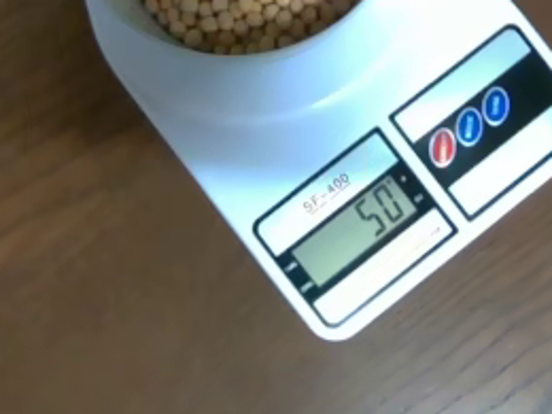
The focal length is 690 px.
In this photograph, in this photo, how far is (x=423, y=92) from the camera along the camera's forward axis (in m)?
0.284

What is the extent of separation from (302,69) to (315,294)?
91mm

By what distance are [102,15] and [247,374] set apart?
0.159 meters

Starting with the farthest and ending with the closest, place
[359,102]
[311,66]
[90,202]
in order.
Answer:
1. [90,202]
2. [359,102]
3. [311,66]

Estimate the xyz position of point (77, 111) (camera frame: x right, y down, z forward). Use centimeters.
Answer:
(-9.1, -4.4, 31.7)

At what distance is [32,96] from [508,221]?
222 mm

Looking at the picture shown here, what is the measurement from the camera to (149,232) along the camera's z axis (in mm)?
309

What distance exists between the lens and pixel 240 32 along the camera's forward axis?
0.259m

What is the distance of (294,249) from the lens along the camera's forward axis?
0.285 m

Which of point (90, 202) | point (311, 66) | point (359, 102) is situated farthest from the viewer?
point (90, 202)

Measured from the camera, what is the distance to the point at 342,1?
26.0 cm

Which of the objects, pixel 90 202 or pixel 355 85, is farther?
pixel 90 202

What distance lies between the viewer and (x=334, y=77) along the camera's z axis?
272 millimetres

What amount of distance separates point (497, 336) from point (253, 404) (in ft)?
0.354

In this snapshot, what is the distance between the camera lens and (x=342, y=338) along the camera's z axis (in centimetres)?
28.5

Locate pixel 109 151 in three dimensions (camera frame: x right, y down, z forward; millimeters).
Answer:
(-75, -25, 314)

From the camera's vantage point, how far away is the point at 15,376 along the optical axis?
1.011 ft

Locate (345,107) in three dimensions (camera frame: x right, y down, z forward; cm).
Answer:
(2.9, -4.1, 28.3)

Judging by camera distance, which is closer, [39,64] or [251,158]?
[251,158]

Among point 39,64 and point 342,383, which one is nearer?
point 342,383

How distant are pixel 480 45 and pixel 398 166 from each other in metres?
0.062

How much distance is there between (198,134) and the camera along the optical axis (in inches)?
11.18

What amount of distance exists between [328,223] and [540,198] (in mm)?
96
